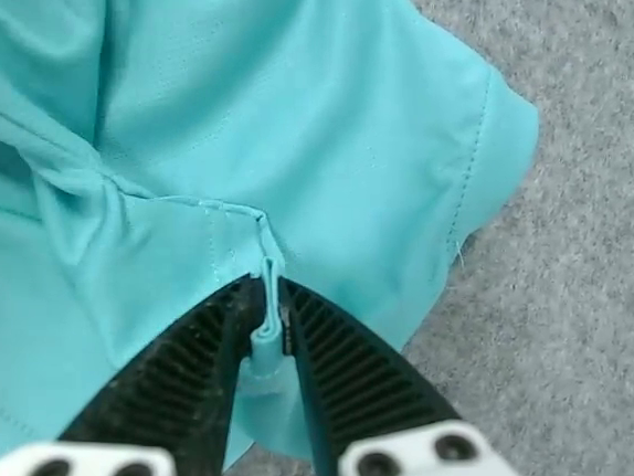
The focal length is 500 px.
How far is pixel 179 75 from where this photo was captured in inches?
5.98

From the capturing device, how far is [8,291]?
146 millimetres

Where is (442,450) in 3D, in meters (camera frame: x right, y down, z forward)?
(0.020, 0.033, 0.081)

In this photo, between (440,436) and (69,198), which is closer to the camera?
(440,436)

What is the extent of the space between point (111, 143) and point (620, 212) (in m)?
0.222

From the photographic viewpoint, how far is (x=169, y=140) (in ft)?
0.516

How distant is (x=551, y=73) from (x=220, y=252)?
0.543 feet

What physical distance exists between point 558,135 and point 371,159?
0.106m

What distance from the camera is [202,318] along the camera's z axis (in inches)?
4.42

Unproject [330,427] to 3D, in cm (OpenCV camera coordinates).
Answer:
(0.2, 3.3, 8.7)

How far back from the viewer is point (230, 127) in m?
0.161

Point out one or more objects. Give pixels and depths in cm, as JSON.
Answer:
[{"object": "teal shirt", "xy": [291, 109], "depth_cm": 16.2}]

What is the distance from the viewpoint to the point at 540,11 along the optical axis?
21.7cm

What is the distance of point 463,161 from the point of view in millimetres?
171

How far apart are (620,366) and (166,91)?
0.232 metres

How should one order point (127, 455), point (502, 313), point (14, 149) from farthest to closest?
1. point (502, 313)
2. point (14, 149)
3. point (127, 455)

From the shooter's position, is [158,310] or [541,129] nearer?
[158,310]

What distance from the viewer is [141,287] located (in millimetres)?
153
